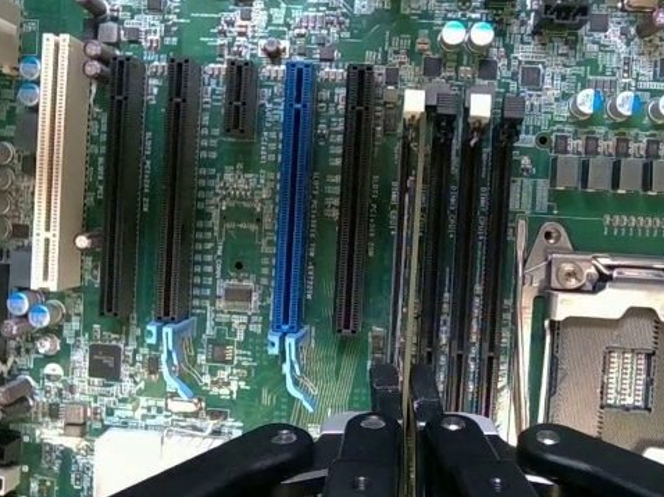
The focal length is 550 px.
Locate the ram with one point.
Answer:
(413, 250)

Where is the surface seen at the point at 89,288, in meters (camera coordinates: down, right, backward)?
(0.014, -0.086, -0.199)

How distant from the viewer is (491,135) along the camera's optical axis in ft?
0.59

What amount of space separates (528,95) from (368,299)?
88 millimetres

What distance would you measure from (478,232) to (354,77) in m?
0.07

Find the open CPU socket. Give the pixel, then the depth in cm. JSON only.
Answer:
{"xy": [629, 360], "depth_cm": 17.9}

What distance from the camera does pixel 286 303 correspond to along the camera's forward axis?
7.29 inches

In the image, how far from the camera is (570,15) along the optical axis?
6.71 inches

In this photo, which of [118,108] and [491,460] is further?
[118,108]

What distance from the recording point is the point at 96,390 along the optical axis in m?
0.20

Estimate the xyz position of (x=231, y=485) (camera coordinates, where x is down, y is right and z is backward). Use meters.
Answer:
(0.038, -0.016, -0.091)

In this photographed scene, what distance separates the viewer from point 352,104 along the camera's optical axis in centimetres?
17.9

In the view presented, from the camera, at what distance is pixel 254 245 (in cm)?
19.3

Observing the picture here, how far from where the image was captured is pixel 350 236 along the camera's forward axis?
18.4 cm

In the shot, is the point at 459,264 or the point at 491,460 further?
the point at 459,264

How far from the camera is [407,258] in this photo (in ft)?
0.61

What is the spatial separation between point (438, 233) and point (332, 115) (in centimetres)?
5.4

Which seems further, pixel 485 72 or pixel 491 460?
pixel 485 72

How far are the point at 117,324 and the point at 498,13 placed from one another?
0.17 metres

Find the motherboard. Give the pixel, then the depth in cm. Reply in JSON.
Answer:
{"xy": [261, 13], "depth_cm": 18.8}
